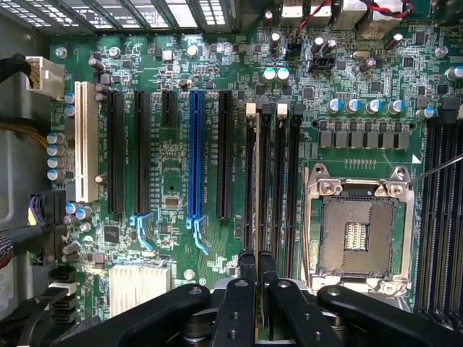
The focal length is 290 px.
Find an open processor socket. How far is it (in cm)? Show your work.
Position in the image: (355, 232)
Opposite edges: (305, 227), (411, 231)
Apparent size = sqrt((411 - 305)**2 + (231 - 227)**2) = 106 px
True size ~ 7.6 cm
Depth = focal length * true size / apparent size = 290 * 7.6 / 106 = 20.8 cm
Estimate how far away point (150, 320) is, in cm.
8.4
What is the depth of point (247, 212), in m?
0.21
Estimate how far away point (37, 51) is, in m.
0.21
